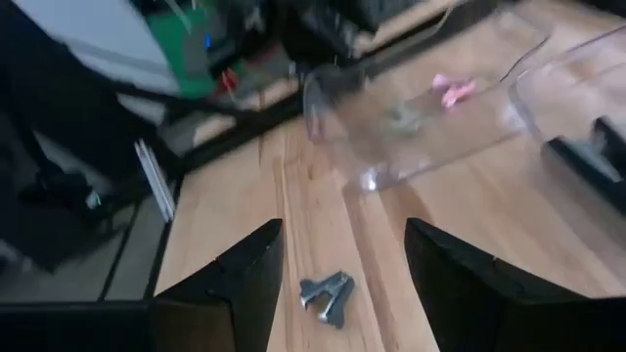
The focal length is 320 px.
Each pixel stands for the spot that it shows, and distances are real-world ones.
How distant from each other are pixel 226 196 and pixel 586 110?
1.665 feet

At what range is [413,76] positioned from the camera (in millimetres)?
521

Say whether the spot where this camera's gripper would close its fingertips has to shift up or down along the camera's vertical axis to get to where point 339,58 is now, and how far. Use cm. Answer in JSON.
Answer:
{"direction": "up", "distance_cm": 14.1}

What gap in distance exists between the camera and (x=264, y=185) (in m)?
0.518

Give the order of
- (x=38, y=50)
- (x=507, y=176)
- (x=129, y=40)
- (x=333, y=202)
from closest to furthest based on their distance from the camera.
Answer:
1. (x=507, y=176)
2. (x=333, y=202)
3. (x=38, y=50)
4. (x=129, y=40)

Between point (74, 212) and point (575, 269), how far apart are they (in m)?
0.864

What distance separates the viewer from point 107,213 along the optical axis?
71.0 cm

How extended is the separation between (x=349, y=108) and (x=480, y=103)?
210mm

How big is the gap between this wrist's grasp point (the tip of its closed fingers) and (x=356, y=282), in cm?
24.2

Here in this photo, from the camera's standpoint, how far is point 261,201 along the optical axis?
495 mm

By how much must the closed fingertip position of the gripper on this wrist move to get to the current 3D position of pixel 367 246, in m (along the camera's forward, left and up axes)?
(0.244, -0.043, -0.059)

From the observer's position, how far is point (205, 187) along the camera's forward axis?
0.604m

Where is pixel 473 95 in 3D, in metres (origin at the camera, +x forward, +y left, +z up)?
(0.429, -0.210, 0.112)

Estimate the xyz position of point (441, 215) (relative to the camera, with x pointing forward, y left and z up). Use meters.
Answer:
(0.336, -0.130, -0.041)

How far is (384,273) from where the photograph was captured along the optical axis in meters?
0.322

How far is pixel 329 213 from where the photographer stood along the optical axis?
41.2cm

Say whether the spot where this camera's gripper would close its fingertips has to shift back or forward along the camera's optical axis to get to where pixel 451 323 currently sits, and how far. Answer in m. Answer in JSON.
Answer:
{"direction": "back", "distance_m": 0.032}

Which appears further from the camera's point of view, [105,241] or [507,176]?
[105,241]

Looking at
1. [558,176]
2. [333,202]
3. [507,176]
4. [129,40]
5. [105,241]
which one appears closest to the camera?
[558,176]

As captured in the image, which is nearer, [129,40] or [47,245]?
[47,245]

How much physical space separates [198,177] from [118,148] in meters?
0.214

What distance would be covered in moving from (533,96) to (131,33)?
2.846m

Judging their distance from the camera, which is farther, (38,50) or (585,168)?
(38,50)

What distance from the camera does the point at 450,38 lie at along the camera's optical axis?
0.542 m

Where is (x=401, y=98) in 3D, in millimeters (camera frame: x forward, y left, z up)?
(499, -129, 125)

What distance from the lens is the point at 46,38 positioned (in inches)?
18.17

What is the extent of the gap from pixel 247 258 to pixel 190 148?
0.679 metres
